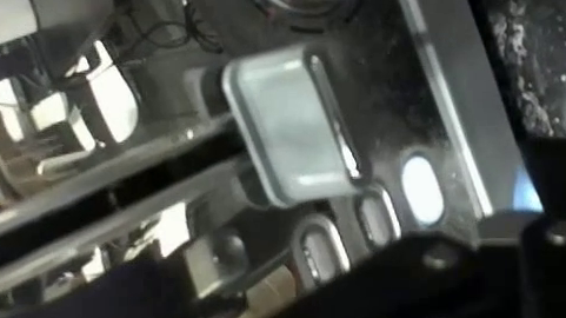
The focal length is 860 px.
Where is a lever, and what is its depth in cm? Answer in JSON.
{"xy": [291, 123], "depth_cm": 16.5}
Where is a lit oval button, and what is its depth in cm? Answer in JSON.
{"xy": [423, 190], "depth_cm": 20.7}
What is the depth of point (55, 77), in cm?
16.5
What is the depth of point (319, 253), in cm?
18.6
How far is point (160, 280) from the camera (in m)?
0.17
